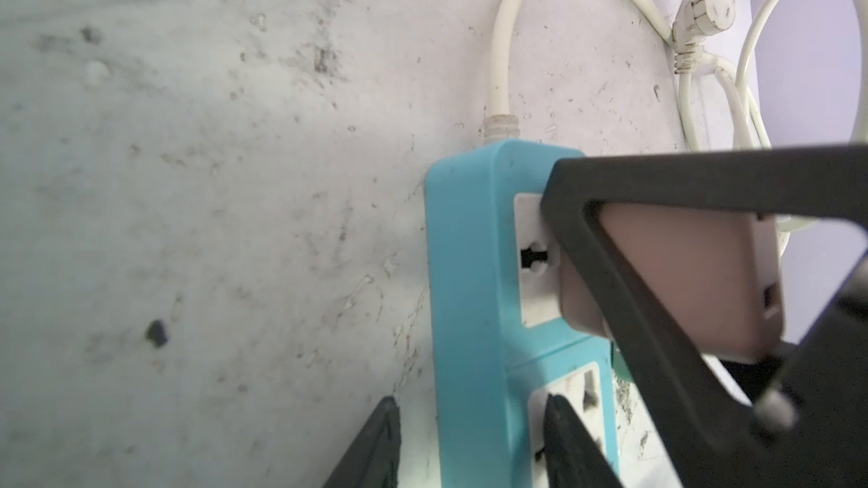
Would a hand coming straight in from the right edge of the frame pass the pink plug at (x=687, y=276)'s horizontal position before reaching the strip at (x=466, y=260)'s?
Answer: yes
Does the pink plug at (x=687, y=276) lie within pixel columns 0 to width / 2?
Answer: no
